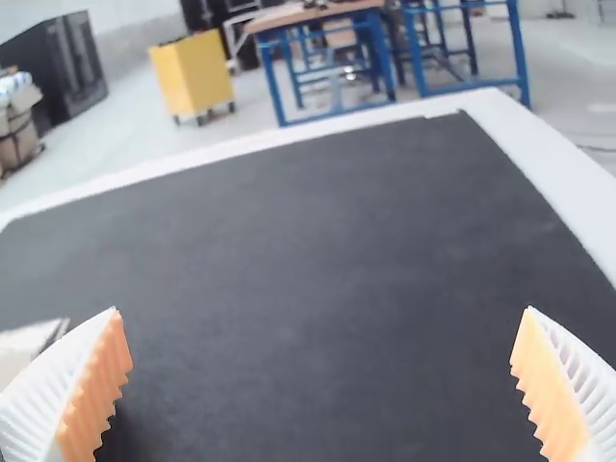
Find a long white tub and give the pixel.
This image doesn't seem to have a long white tub in it.
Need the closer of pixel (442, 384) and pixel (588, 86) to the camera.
pixel (442, 384)
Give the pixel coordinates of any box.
(29, 341)
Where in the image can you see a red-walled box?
I don't see any red-walled box in this image.
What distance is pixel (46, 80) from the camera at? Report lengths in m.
5.44 m
